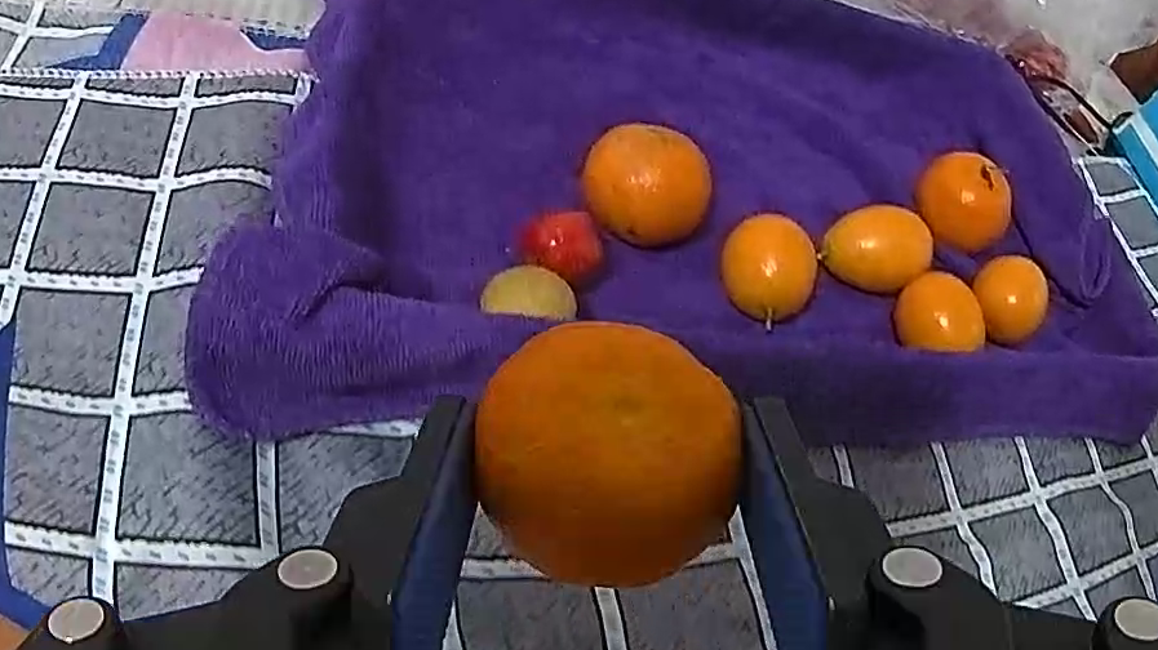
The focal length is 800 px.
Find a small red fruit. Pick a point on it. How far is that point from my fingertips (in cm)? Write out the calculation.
Where the fingertips would meet: pixel (605, 422), depth ≈ 13.1 cm
Small red fruit: pixel (559, 241), depth ≈ 22.5 cm
Ahead = object depth − fingertip depth = 22.5 − 13.1 = 9.4 cm
Right of the fingertips ≈ -1.3 cm
Down from the fingertips ≈ -2.8 cm
Total distance = √(ahead² + right² + down²) = √(9.4² + (-1.3)² + (-2.8)²) = 9.9 cm
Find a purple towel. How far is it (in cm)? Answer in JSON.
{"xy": [621, 44], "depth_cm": 33.9}
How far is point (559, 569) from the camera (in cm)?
10.6
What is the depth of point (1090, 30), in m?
0.48
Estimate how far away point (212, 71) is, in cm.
25.5
